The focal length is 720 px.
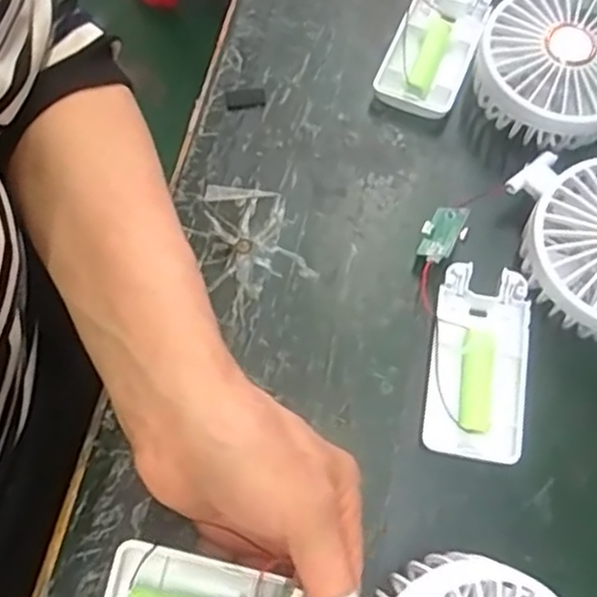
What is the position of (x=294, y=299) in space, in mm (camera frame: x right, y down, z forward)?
(-2, 0, 371)

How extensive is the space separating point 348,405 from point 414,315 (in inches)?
2.26

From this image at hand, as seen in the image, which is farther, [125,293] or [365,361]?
[365,361]

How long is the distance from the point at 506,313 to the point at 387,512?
114mm

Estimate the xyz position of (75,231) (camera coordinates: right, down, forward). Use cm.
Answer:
(-9.6, -2.9, 30.8)

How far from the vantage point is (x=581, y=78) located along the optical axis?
14.68 inches

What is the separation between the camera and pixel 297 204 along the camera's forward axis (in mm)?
388

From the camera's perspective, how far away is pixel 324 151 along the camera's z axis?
398mm

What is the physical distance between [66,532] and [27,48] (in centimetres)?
21.5

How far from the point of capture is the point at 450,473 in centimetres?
34.2

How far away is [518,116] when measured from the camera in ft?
1.228

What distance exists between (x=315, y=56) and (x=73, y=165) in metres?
0.177

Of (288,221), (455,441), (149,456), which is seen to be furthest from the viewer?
(288,221)

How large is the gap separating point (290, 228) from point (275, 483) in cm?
16.9

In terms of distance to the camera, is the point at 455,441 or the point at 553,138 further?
the point at 553,138

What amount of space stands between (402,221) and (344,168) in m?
0.044

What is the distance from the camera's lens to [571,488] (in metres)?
0.337

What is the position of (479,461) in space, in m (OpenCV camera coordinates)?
(0.084, 0.076, 0.341)

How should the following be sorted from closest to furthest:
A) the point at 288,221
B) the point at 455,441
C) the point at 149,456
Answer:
the point at 149,456
the point at 455,441
the point at 288,221

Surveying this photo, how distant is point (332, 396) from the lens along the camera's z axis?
0.353 meters

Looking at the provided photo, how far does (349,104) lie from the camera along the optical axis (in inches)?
16.12

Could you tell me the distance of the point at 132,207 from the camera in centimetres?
30.5

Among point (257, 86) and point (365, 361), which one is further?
point (257, 86)
